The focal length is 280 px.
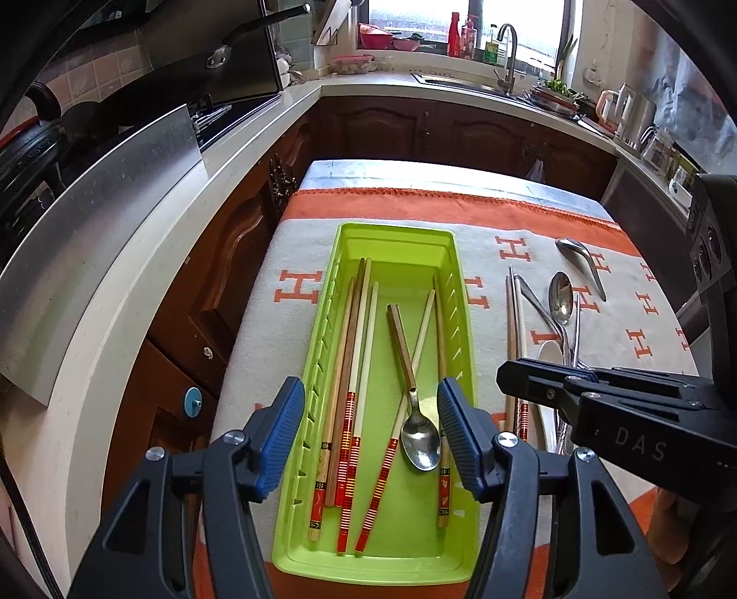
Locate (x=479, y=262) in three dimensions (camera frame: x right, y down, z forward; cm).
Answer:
(13.3, -5.9, 31.3)

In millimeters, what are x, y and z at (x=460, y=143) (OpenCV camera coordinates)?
(299, -542, 753)

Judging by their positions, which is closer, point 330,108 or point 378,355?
point 378,355

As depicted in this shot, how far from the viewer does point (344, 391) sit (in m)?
0.215

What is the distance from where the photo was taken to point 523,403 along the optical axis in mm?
208

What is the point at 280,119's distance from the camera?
0.405 meters

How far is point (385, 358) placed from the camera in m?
0.237

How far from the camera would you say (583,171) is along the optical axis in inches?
28.39

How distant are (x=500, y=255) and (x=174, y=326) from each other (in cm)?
38.6

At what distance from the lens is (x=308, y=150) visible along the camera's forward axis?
0.672 meters

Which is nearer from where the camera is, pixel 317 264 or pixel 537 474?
pixel 537 474

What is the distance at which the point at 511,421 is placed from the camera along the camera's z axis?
200 mm

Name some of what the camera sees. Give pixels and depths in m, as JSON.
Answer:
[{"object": "wooden-handled spoon", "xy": [417, 437], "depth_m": 0.191}, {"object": "lime-green tray", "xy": [396, 235], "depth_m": 0.281}]

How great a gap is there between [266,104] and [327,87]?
27.2 cm

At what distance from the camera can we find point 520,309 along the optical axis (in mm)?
268

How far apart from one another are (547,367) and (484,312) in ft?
0.507

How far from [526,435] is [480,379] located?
66 mm
